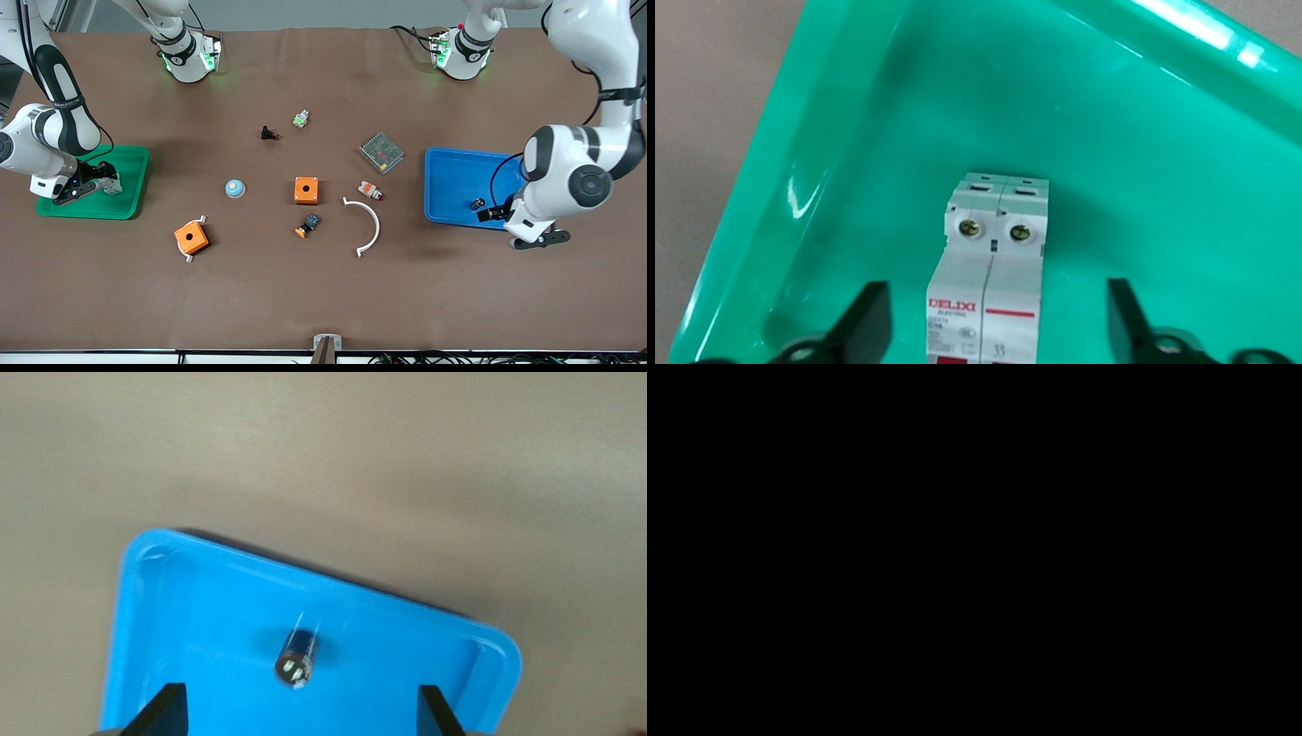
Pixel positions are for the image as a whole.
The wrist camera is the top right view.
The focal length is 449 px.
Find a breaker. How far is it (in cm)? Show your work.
Pixel: (990, 305)
Opposite edges: (928, 287), (1041, 297)
Size in pixels = sqrt((1041 - 928)^2 + (297 - 287)^2) = 113 px
Real size ≈ 3.6 cm
Depth = focal length * real size / size in pixels = 449 * 3.6 / 113 = 14.3 cm
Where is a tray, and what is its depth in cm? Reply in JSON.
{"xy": [1175, 152], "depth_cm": 18.7}
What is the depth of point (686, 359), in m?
0.20
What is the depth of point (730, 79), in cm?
19.4
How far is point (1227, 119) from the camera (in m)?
0.18
